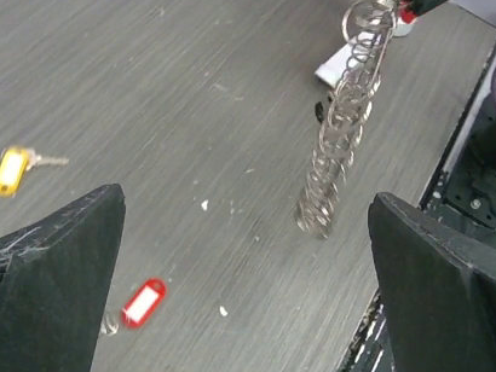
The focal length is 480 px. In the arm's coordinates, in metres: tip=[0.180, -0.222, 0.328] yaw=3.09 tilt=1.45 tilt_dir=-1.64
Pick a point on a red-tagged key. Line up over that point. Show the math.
Red-tagged key: pixel (148, 297)
Where the gripper would land: (189, 351)
Offset right in the picture ≈ -0.041 m
Offset up in the picture ≈ 0.043 m
Picture right, in the arm's axes = (cos(yaw), sin(yaw)) = (cos(3.09), sin(3.09)) = (-0.999, 0.052)
Picture up, in the arm's axes = (-sin(yaw), cos(yaw)) = (-0.052, -0.999)
Move = offset right * picture right + offset up * picture up = -0.041 * (-0.999, 0.052) + 0.043 * (-0.052, -0.999) = (0.039, -0.045) m
Goal = tip + move = (0.180, -0.222) + (0.039, -0.045) = (0.219, -0.267) m
Distance to move = sqrt(0.039^2 + (-0.045)^2) = 0.060 m
Already lined up (within 0.02 m)? 0.060 >= 0.02, so no
